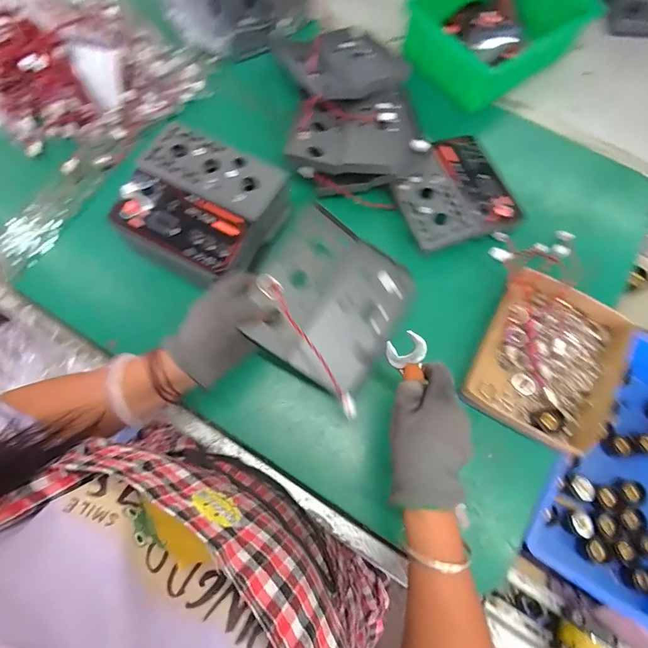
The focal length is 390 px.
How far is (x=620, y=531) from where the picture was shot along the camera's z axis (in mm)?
472

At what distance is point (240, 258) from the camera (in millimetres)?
420

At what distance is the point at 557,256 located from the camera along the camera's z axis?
47.5 cm

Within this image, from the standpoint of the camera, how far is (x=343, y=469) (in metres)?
0.429

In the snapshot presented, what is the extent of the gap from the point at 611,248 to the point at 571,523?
352 mm

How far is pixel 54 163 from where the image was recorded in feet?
1.722

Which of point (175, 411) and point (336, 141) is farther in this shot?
point (336, 141)

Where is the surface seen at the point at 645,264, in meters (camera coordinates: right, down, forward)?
(0.468, -0.086, 0.564)

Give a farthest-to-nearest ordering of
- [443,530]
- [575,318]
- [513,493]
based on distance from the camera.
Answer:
[575,318], [513,493], [443,530]

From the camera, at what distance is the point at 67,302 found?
0.559 metres

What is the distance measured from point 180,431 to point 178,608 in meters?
0.248

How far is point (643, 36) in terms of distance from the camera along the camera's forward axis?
63.5cm

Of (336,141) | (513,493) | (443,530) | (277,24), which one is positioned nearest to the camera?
(443,530)

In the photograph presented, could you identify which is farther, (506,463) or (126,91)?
(126,91)

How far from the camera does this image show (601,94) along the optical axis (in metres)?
0.612

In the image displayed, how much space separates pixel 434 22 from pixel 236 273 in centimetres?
52.5

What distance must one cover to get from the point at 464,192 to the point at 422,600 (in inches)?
17.48

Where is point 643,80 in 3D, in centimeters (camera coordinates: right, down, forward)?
(51.1, -39.0, 62.1)

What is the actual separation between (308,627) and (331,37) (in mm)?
733

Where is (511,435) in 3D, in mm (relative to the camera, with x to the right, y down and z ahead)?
(211, 125, 436)

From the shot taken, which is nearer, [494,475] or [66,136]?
[494,475]

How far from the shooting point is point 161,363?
35.0 centimetres

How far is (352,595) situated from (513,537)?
6.99 inches
